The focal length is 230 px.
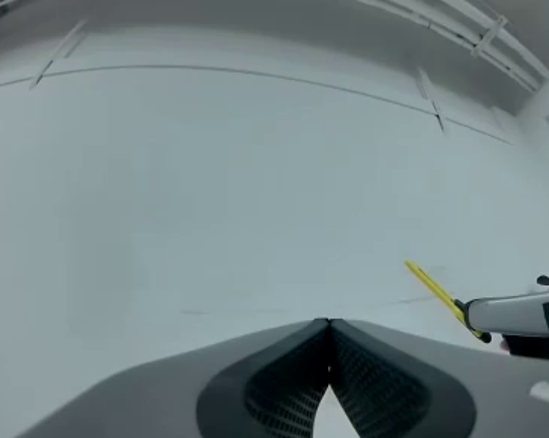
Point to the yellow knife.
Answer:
(434, 287)

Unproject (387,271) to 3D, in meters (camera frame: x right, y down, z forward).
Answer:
(0.411, 0.198, 0.758)

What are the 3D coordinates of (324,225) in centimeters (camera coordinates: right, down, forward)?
(17.7, 2.5, 80.0)

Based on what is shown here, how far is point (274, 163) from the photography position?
2.848ft

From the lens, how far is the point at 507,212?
0.925 m

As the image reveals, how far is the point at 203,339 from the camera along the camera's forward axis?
0.643m

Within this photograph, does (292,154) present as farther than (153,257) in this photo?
Yes

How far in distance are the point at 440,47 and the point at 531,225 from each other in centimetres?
181.9

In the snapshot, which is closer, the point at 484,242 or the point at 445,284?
the point at 445,284

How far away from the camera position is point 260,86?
100.6 centimetres

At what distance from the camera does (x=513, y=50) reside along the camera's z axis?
889 millimetres

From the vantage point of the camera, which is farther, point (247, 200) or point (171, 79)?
point (171, 79)

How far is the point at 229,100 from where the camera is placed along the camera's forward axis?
95.6cm

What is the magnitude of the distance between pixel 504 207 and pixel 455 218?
1.669 ft

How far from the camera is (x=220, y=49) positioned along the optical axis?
3.673 ft

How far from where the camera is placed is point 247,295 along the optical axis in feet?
2.296

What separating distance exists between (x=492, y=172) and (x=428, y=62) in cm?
111.4

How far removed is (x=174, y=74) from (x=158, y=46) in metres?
0.346
